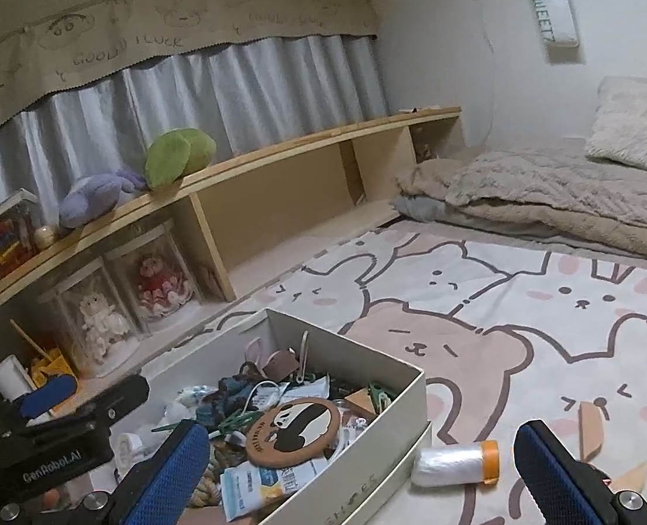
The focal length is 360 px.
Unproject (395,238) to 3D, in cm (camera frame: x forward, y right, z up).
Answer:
(91.4, 18.2, 6.2)

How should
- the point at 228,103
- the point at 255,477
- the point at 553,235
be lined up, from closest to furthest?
1. the point at 255,477
2. the point at 553,235
3. the point at 228,103

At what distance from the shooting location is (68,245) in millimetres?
534

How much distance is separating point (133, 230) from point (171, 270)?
0.140 metres

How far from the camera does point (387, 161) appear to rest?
1156 millimetres

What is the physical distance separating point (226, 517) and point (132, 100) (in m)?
0.990

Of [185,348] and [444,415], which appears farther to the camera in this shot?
[185,348]

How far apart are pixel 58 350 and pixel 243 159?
58.0cm

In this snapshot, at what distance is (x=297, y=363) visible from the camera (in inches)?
16.83

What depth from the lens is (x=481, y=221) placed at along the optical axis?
0.842 m

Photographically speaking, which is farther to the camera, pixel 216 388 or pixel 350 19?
pixel 350 19

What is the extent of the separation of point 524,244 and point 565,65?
700mm

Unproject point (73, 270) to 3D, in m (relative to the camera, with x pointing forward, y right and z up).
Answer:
(0.617, -0.517, 0.007)

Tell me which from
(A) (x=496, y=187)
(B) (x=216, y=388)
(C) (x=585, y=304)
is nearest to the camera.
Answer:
(B) (x=216, y=388)

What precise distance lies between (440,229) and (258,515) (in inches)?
32.07

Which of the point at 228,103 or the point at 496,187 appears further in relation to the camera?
the point at 228,103

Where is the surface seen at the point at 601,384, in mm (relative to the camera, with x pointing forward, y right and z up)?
(329, 340, -139)

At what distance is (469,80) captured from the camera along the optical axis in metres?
1.141

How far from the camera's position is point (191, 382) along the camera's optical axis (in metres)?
0.424

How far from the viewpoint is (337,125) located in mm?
1259

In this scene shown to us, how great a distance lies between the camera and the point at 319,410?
326 millimetres

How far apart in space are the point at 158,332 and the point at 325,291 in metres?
0.383

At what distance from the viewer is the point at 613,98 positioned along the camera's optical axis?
0.673 m
